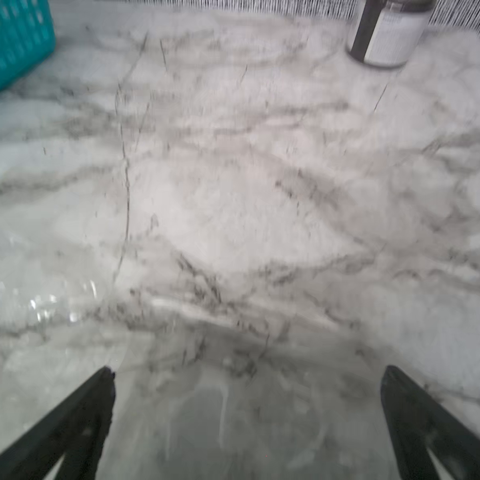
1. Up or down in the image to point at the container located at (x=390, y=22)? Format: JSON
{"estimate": "up"}
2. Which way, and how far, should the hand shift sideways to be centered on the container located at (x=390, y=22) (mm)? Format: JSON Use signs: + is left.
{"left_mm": -126}
